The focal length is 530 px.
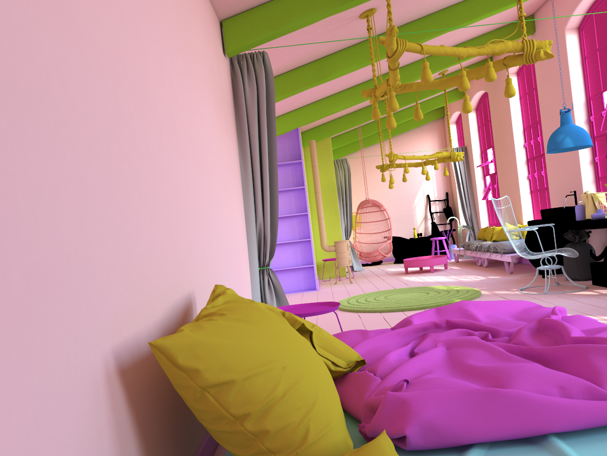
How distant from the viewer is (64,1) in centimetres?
150

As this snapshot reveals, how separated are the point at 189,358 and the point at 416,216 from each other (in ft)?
44.8

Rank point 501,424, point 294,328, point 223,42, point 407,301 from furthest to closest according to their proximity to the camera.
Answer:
point 407,301, point 223,42, point 294,328, point 501,424

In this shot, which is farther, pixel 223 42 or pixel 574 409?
pixel 223 42

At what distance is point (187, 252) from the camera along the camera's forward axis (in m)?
2.56

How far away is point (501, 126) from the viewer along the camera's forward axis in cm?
1041

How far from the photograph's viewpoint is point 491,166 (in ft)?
40.9

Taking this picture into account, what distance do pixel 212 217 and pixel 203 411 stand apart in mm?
1801

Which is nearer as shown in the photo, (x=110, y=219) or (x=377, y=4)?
(x=110, y=219)

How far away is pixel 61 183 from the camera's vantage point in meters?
1.36

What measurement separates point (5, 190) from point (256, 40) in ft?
12.4

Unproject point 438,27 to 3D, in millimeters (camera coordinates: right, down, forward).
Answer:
(1668, -2549, 6502)

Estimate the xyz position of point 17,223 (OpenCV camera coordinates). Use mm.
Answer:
(-619, -23, 1138)

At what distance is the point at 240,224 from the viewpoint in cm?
442

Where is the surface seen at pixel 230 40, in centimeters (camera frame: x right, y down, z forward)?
(-63, -167, 454)

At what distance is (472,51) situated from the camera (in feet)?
14.8

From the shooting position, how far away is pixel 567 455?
1.65 metres

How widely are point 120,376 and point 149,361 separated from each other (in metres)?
0.27

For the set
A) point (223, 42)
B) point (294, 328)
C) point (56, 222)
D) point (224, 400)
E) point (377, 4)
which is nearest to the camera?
point (56, 222)

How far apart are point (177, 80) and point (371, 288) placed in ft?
21.3

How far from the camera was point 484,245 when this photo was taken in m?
9.96

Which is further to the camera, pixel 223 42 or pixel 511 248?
pixel 511 248

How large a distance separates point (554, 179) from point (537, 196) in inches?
50.6
